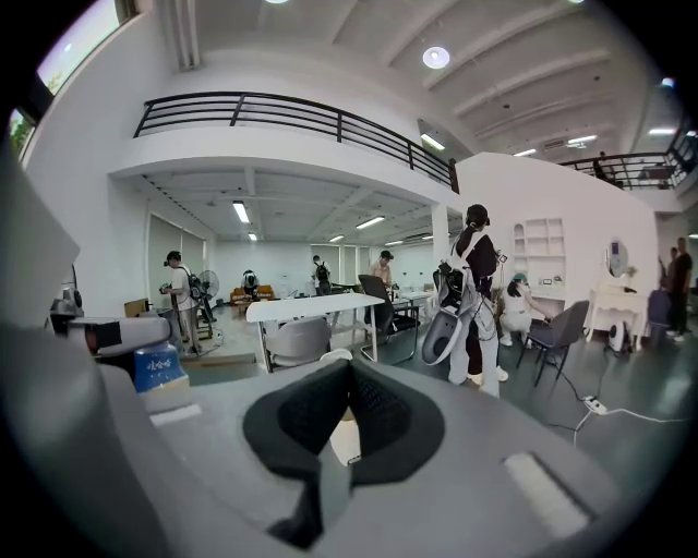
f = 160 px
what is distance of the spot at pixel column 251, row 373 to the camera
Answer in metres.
About 1.53 m from the camera.
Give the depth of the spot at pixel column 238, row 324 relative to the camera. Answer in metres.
It's 3.88 m away.
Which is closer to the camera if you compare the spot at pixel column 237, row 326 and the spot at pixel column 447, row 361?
That's the spot at pixel column 447, row 361.
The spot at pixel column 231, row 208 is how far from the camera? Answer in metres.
That's 3.36 m.
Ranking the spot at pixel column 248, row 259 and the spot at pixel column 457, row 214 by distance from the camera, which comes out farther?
The spot at pixel column 248, row 259 is the farther one.
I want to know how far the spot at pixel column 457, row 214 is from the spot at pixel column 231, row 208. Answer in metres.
My estimate is 5.58 m.
